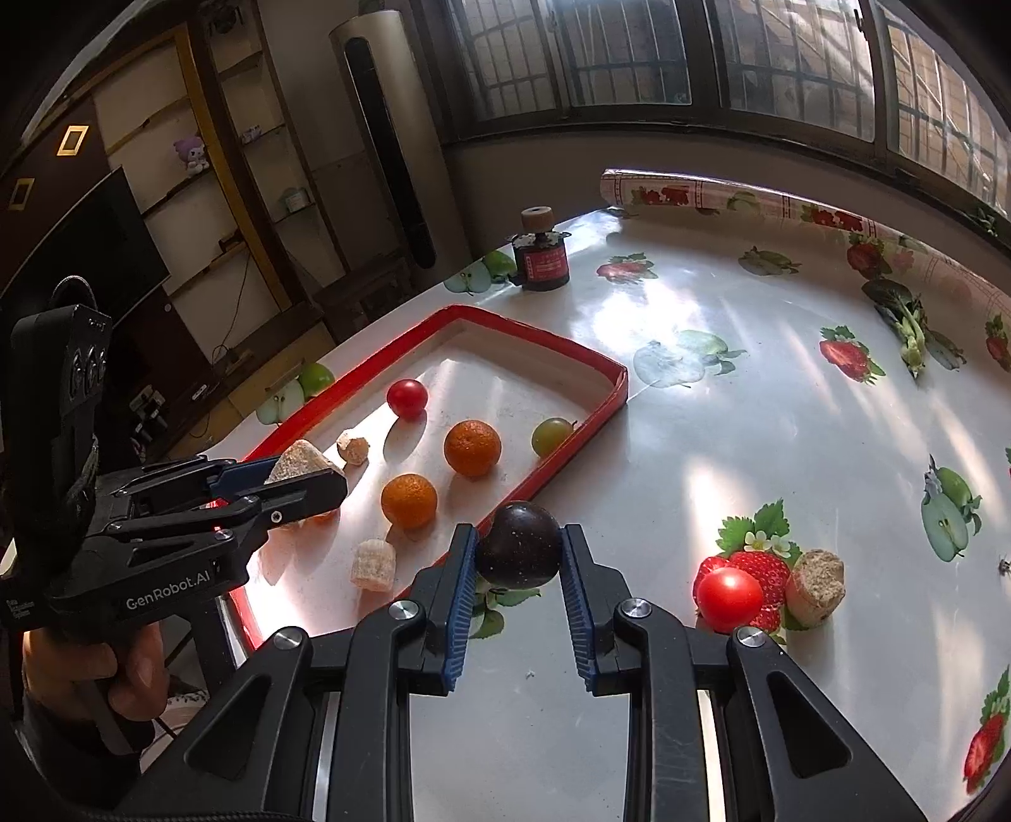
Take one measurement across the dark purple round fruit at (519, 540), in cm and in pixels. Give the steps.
Physical span ≈ 2.8 cm
Endpoints: (517, 589), (521, 500)
Span in the image = sqrt((521 - 517)^2 + (589 - 500)^2) = 89 px
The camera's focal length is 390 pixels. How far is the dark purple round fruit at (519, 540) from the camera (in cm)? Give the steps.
Distance from the camera = focal length * physical span / span in the image = 390 * 2.8 / 89 = 12.3 cm
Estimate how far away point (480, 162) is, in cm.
163.1
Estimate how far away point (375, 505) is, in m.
0.257
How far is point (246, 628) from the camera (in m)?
0.172
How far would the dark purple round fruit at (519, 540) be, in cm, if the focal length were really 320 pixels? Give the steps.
Distance from the camera = focal length * physical span / span in the image = 320 * 2.8 / 89 = 10.1 cm
